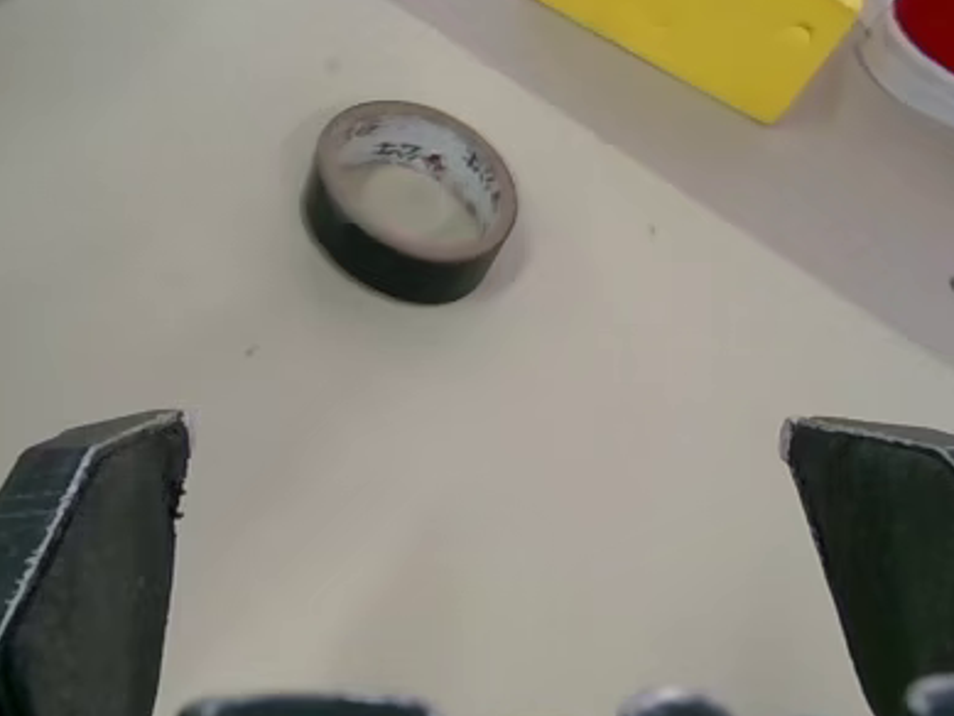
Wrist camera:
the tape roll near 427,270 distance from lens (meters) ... 0.230
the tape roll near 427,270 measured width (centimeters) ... 5.1
